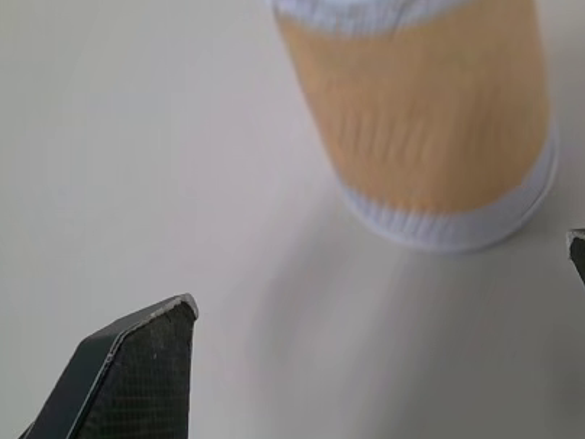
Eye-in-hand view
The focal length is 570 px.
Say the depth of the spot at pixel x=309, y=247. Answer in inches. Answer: 6.9 in
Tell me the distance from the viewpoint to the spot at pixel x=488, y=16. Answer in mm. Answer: 103 mm
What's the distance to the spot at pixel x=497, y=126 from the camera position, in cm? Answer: 12.4 cm
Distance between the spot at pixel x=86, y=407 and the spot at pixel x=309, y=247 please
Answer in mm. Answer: 113 mm
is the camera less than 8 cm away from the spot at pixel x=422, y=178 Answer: no
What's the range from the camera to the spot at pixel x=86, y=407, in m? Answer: 0.067 m
